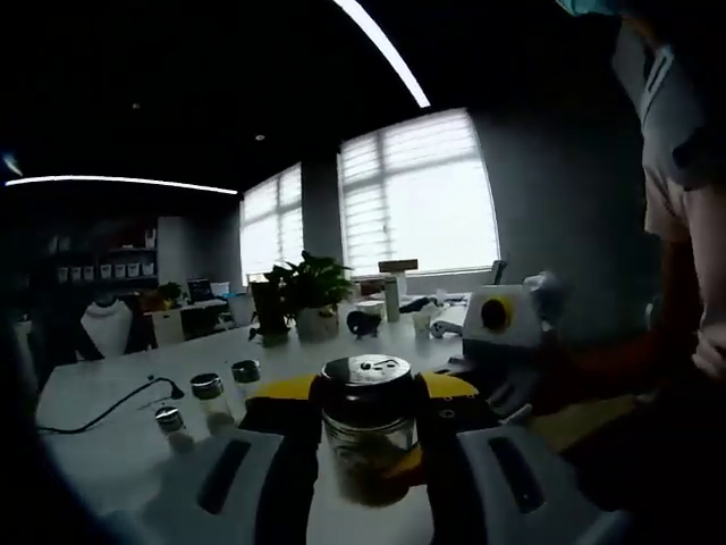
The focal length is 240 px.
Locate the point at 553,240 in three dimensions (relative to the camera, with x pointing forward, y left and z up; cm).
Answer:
(161.4, -158.2, 26.1)

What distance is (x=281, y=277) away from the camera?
38.09 inches

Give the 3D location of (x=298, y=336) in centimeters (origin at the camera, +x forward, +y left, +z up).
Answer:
(98.6, 31.3, -29.0)

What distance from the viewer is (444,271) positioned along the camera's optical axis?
2280 mm

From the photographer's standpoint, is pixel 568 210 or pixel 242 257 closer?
pixel 568 210

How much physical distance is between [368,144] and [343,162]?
40.2 cm

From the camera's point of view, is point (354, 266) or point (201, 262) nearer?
point (354, 266)

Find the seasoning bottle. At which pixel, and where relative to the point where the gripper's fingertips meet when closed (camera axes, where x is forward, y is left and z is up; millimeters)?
(369, 437), offset (-48, -2, -15)

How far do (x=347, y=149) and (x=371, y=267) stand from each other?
153.4 centimetres

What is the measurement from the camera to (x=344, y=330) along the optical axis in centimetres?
104.5

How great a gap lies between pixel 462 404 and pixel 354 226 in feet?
9.055

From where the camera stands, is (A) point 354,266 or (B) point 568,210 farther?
(A) point 354,266

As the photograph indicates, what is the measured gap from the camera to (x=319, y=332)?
3.093 feet

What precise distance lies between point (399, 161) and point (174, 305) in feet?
10.245

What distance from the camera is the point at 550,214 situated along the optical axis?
160.0cm

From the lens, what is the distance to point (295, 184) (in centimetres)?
319.2

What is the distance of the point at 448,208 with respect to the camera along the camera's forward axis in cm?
221.9

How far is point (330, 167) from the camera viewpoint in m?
2.813
